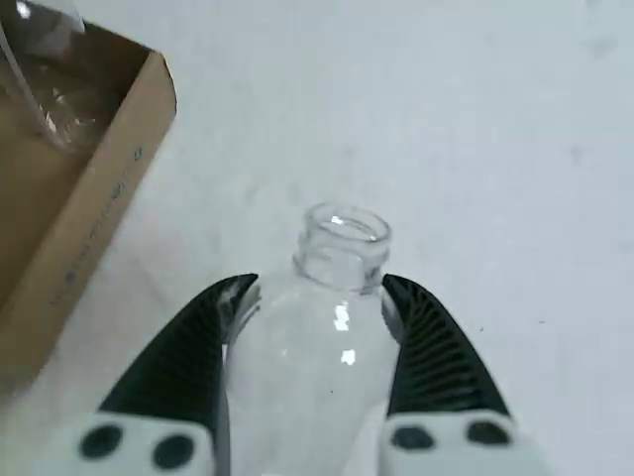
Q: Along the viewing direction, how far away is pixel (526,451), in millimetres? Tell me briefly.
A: The distance between the lens and pixel (526,451) is 73 mm.
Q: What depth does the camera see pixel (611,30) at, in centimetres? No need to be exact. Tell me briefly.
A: The estimated depth of pixel (611,30) from the camera is 36 cm.
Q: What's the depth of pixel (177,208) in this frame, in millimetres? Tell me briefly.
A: Along the camera's viewing axis, pixel (177,208) is 253 mm out.
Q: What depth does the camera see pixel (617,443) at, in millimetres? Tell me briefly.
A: From where the picture was taken, pixel (617,443) is about 251 mm away.
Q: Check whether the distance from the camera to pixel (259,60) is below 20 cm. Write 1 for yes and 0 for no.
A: 0
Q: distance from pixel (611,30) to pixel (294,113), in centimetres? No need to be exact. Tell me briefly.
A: The actual distance between pixel (611,30) and pixel (294,113) is close to 28 cm.
